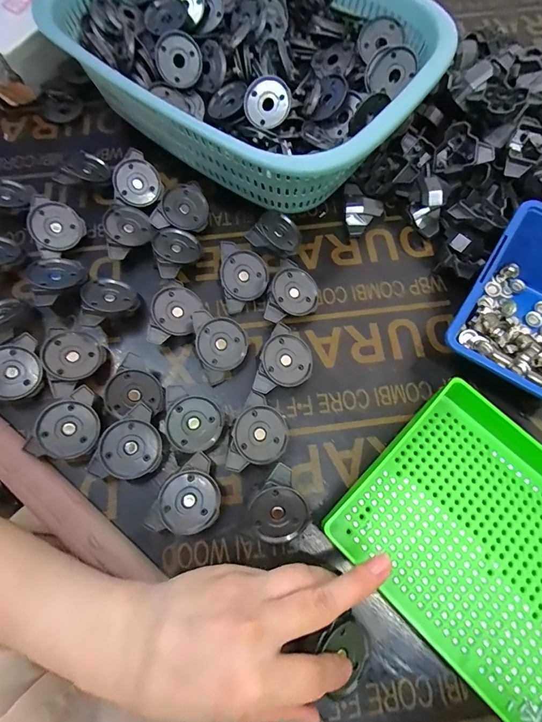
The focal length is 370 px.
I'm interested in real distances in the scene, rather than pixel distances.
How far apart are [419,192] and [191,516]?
335mm

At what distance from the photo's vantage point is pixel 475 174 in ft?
1.105

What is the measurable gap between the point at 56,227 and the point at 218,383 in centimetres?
21.3

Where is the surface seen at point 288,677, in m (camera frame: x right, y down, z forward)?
(0.009, 0.156, 0.180)

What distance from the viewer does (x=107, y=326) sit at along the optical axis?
32.1 centimetres

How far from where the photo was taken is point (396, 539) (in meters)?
0.257

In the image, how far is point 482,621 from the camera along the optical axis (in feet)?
0.790

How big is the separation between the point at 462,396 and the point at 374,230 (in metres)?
0.175

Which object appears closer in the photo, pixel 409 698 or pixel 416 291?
pixel 409 698

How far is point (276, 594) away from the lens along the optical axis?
0.199m

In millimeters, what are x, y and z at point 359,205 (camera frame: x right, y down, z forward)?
(84, -148, 348)

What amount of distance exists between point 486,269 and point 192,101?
0.326 meters

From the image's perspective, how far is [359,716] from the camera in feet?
0.772

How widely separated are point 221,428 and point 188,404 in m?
0.033

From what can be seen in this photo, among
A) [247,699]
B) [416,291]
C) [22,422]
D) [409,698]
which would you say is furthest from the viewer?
[416,291]

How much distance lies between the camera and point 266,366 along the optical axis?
0.288 meters

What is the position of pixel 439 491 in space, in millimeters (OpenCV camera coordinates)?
(123, 96, 268)

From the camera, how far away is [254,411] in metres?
0.276

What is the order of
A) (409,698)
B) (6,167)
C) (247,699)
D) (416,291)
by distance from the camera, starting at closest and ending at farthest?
(247,699) → (409,698) → (416,291) → (6,167)

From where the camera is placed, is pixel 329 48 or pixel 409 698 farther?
pixel 329 48

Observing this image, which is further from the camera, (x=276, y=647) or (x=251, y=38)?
(x=251, y=38)

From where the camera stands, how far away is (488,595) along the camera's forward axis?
245mm

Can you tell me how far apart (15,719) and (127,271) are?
0.312 metres
